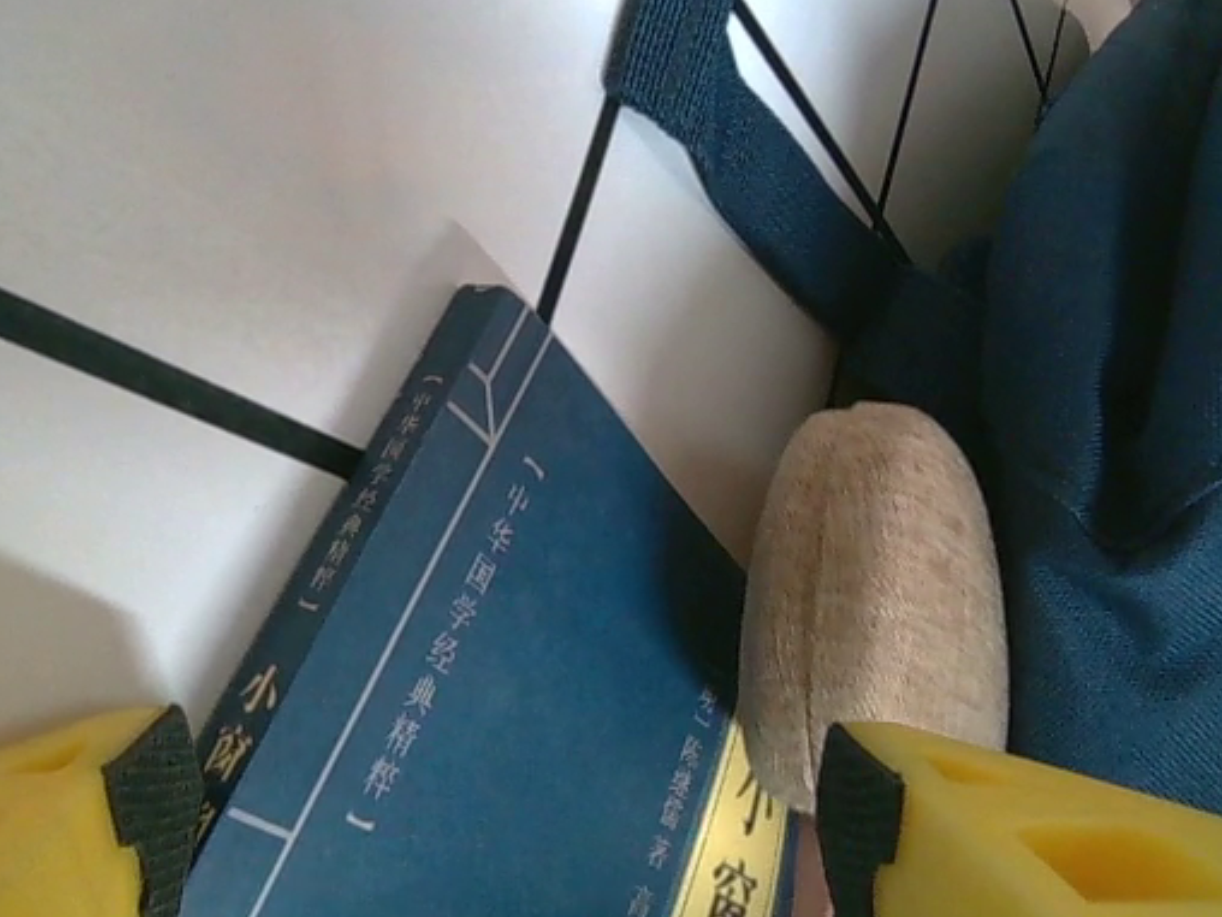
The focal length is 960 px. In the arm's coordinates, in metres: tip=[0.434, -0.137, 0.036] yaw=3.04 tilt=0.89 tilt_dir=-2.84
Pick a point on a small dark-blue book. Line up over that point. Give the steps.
Small dark-blue book: at (482, 785)
Where the gripper would land: (387, 713)
Offset right in the image ≈ 0.013 m
Offset up in the image ≈ -0.014 m
Image right, in the arm's axes = (cos(yaw), sin(yaw)) = (cos(3.04), sin(3.04)) = (-0.995, 0.101)
Image up, in the arm's axes = (-sin(yaw), cos(yaw)) = (-0.101, -0.995)
Move = offset right · image right + offset up · image up = 0.013 · (-0.995, 0.101) + (-0.014) · (-0.101, -0.995) = (-0.012, 0.015) m
New position = tip + move = (0.434, -0.137) + (-0.012, 0.015) = (0.422, -0.122) m
Length of the move = √((-0.012)² + 0.015²) = 0.019 m
Lined up to begin with (within 0.02 m)? 0.019 < 0.02, so yes
